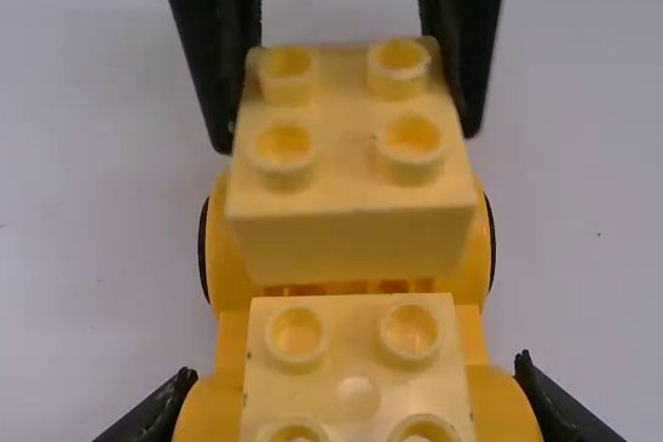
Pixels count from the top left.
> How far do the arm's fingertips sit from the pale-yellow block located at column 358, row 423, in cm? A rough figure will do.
3 centimetres
